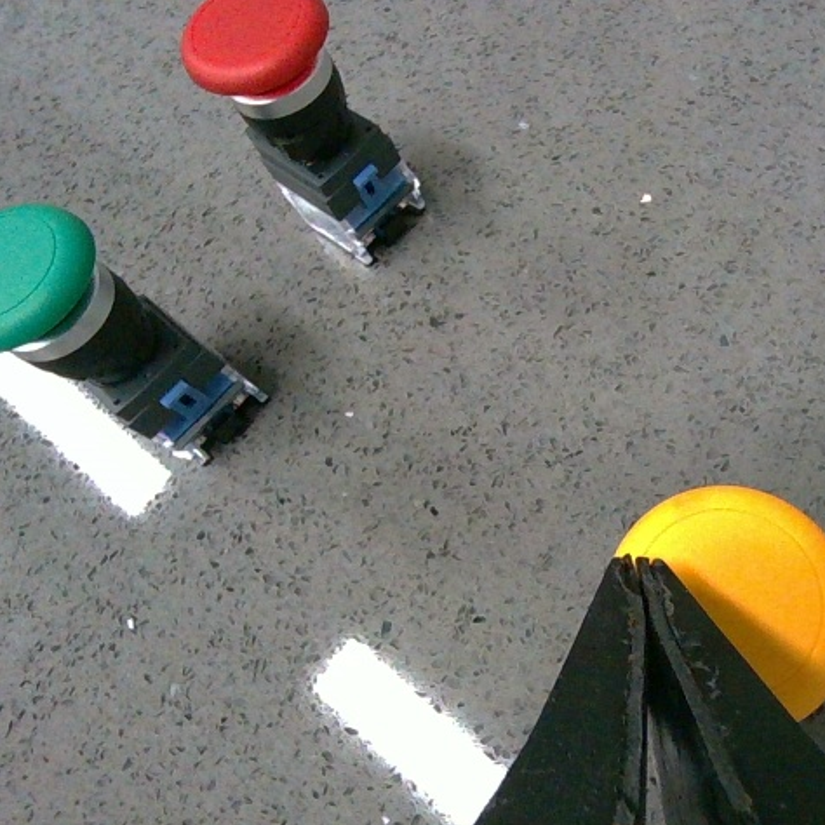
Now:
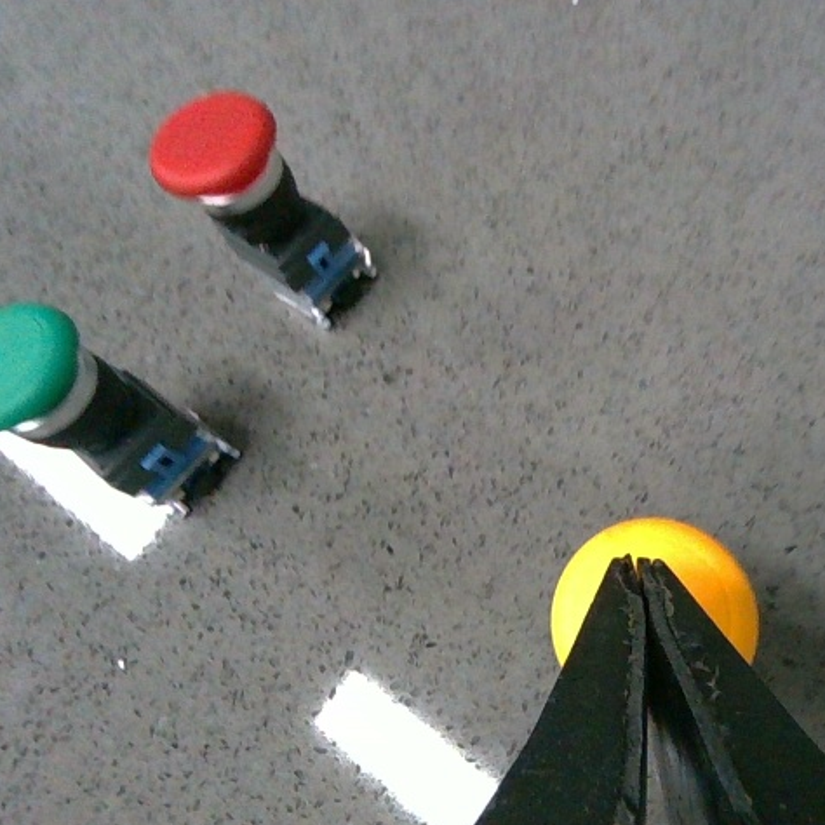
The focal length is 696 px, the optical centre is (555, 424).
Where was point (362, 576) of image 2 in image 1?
[403, 540]
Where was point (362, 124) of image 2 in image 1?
[411, 44]
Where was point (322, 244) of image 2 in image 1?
[370, 166]
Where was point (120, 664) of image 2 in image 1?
[130, 623]
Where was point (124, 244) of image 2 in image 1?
[144, 165]
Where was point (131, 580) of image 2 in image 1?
[143, 531]
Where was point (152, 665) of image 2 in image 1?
[164, 627]
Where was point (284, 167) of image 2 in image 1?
[333, 70]
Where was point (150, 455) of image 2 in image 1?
[170, 391]
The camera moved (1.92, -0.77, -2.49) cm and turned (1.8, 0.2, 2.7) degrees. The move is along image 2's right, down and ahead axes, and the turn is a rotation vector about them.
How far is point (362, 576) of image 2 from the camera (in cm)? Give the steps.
Match in image 1: (403, 540)
Lens distortion: small
Without the rotation = (403, 540) rotated by (-1.8, -0.2, -2.7) degrees = (406, 570)
Disparity in x = 406 - 362 = 44 px
Pixels from centre = 406 - 555 = -149 px
Depth = (focal length × move right - pixels from centre × move ahead) / disparity = (696 × 1.92 - (-149) × (-2.49)) / 44 = (1336.32 - 371.01) / 44 = 965.31 / 44 = 21.9 cm
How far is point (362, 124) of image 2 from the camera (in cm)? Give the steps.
Match in image 1: (411, 44)
Lens distortion: small
Without the rotation = (411, 44) rotated by (-1.8, -0.2, -2.7) degrees = (394, 79)
Disparity in y = 79 - 124 = -45 px
Pixels from centre = 79 - 424 = -345 px
Depth = (focal length × move down - pixels from centre × move ahead) / disparity = (696 × (-0.77) - (-345) × (-2.49)) / (-45) = (-535.92 - 859.05) / (-45) = -1394.97 / (-45) = 31.0 cm
